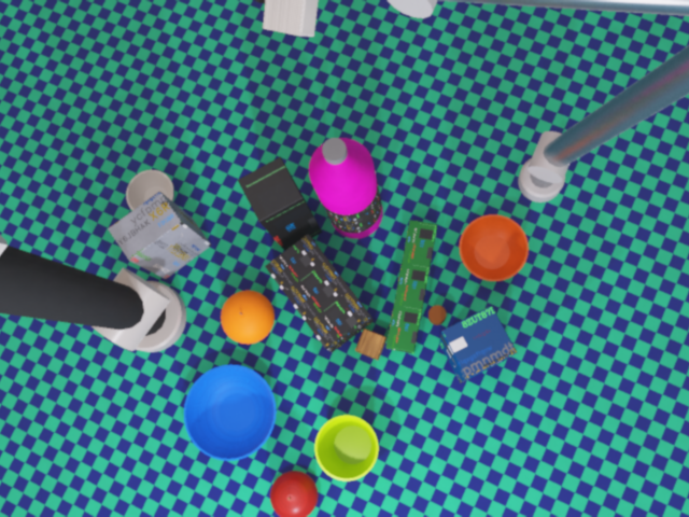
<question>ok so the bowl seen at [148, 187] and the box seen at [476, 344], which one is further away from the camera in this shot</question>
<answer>bowl</answer>
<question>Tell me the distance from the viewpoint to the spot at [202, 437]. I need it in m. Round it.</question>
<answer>1.2</answer>
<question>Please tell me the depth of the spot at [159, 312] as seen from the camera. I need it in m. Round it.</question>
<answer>1.1</answer>
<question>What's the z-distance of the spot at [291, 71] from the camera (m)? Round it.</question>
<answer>1.3</answer>
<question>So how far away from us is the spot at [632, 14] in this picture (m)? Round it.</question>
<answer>1.3</answer>
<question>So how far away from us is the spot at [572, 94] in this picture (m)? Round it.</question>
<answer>1.3</answer>
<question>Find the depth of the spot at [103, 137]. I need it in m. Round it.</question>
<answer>1.3</answer>
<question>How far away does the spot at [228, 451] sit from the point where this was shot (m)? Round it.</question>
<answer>1.2</answer>
